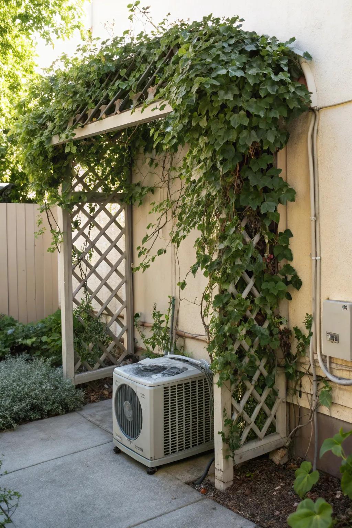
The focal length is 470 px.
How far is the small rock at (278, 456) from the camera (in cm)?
308.4
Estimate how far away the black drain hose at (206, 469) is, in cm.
295.1
